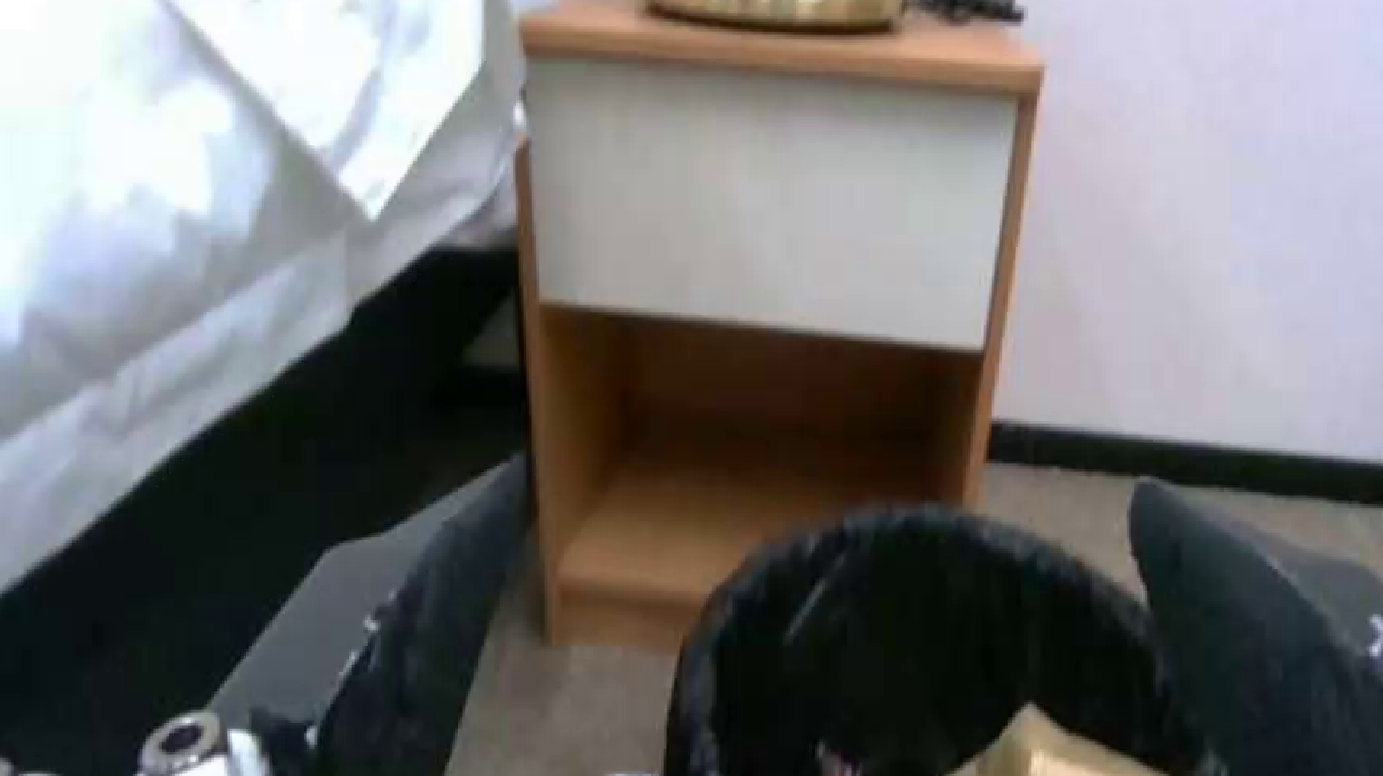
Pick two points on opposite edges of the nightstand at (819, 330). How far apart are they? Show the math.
True span ≈ 39.3 cm
Edges: (525, 313), (1002, 341)
Apparent span = sqrt((1002 - 525)^2 + (341 - 313)^2) = 478 px
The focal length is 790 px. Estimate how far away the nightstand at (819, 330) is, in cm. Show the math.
Distance from the camera = focal length * true span / apparent span = 790 * 39.3 / 478 = 65.0 cm
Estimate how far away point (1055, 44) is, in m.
0.896
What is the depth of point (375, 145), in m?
0.395
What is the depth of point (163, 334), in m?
0.335
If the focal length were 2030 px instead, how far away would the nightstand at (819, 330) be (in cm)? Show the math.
Distance from the camera = focal length * true span / apparent span = 2030 * 39.3 / 478 = 166.9 cm
